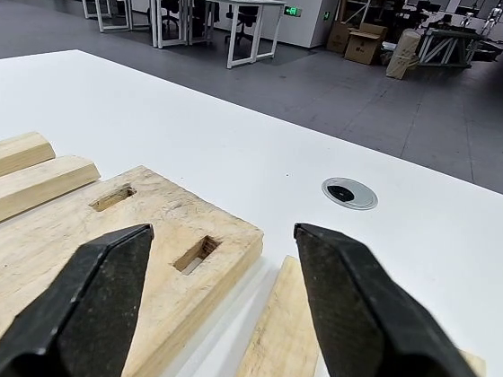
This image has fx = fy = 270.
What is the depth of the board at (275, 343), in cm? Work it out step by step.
True size ≈ 3.4 cm
Endpoints: (253, 334), (317, 361)
Apparent size = √((317 - 253)² + (361 - 334)²) = 69 px
Distance = focal length × true size / apparent size = 270 × 3.4 / 69 = 13.3 cm
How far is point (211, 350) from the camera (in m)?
0.16
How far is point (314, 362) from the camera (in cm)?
13.7
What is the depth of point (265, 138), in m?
0.39
